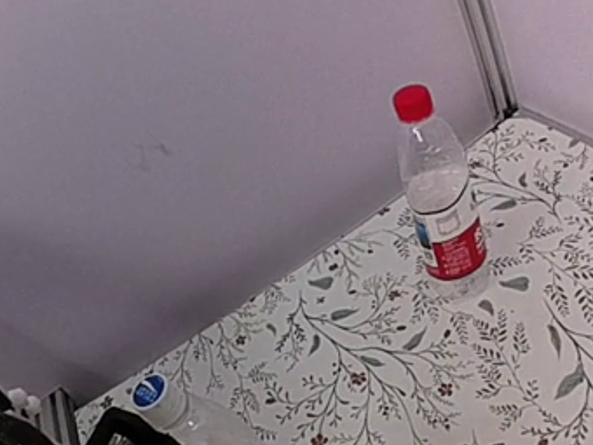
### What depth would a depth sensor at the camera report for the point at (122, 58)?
0.590m

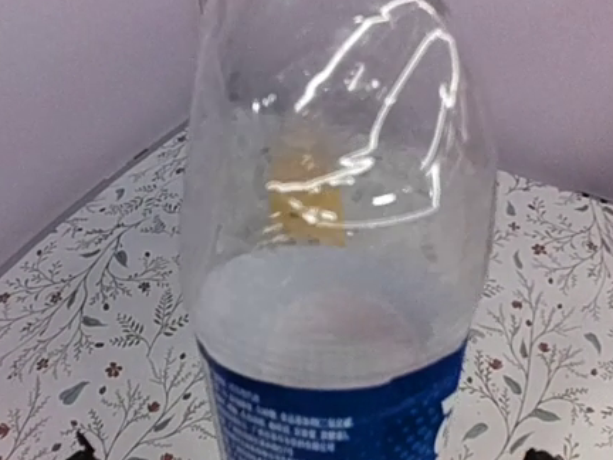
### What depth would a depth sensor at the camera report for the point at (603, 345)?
0.414m

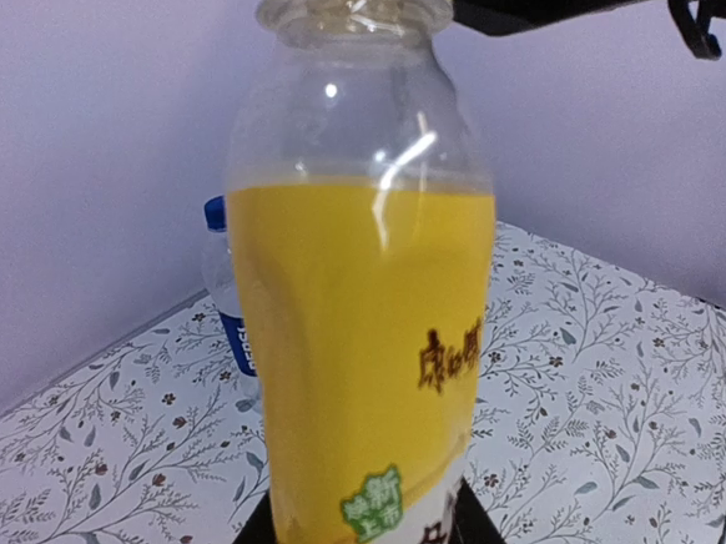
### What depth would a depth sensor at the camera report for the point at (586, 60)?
0.547m

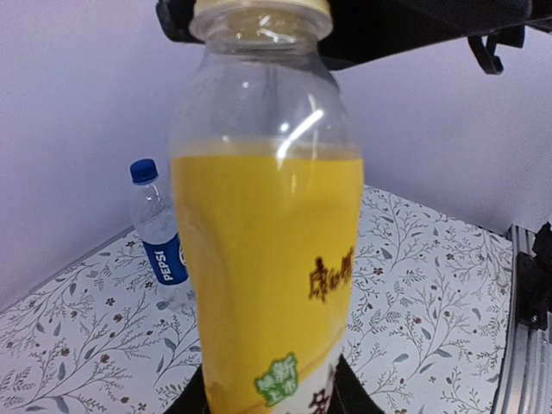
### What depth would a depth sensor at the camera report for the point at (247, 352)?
0.046m

